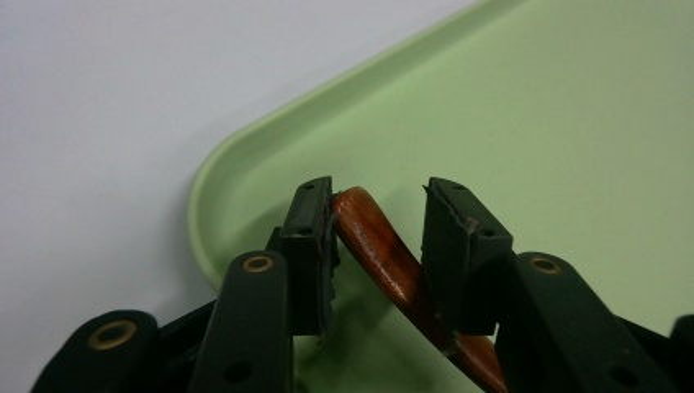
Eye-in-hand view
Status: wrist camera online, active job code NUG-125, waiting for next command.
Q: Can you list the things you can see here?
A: Green tray, brown stick-like object, black gripper, pale surface
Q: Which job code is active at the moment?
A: NUG-125
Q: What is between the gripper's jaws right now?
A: A curved, glossy brown wooden-looking handle
Q: Calculate the distance from the surface at x=611, y=107 to the handle near x=385, y=259.
A: 0.162 m.
Q: How far is the handle near x=385, y=259 from where the picture was taken?
A: 0.091 m.
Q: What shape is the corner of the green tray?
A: The tray's corner is rounded, with a raised rim.
